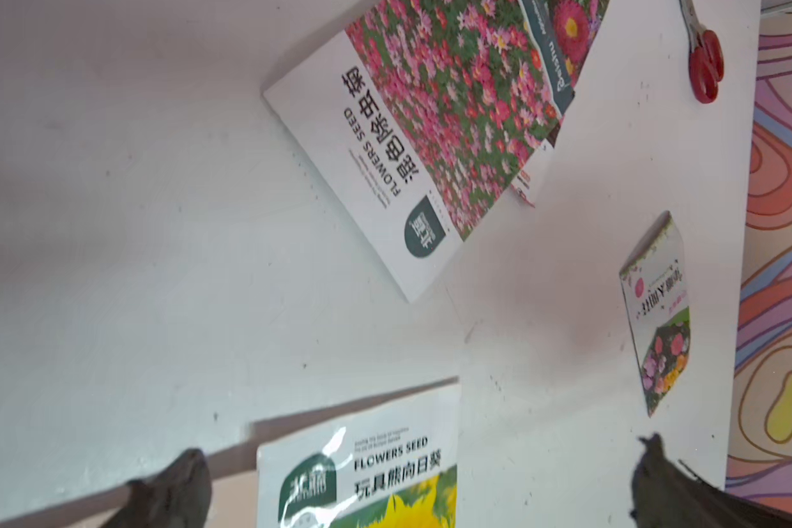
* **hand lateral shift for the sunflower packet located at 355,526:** left 27 mm
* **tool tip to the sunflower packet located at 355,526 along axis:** 56 mm
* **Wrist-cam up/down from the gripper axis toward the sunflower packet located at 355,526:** down
